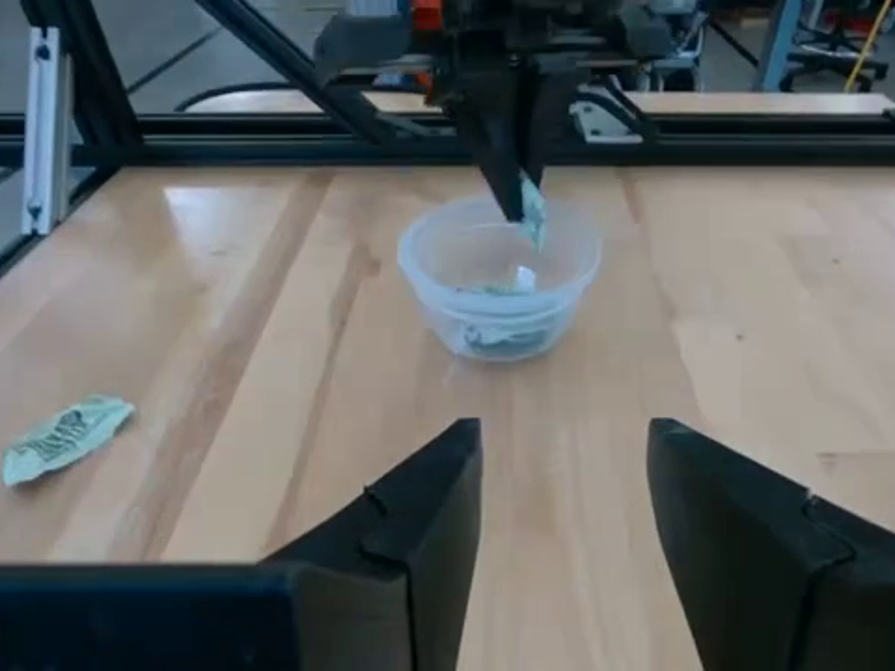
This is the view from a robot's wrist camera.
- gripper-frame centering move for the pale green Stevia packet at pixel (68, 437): Left by 0.21 m, down by 0.08 m
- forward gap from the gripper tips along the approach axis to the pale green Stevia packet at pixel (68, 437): 0.14 m
